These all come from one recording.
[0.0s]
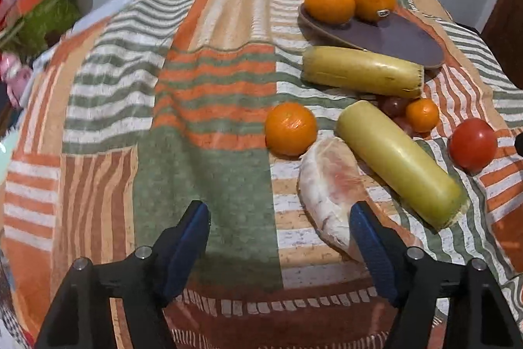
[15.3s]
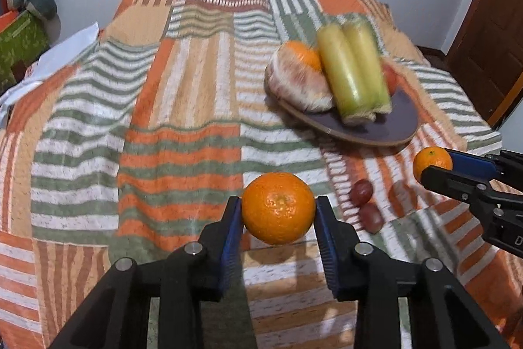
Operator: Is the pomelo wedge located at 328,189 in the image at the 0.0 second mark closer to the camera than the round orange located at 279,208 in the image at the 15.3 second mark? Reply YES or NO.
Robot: NO
